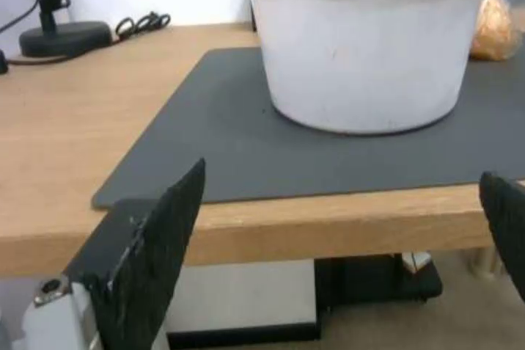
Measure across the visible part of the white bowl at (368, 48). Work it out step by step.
Physical size ~ 18.5 cm
Opposite edges: (262, 48), (469, 48)
Apparent size = 469 - 262 = 207 px
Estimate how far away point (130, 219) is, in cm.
9.5
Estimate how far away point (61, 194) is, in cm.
28.1
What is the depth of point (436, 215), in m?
0.25
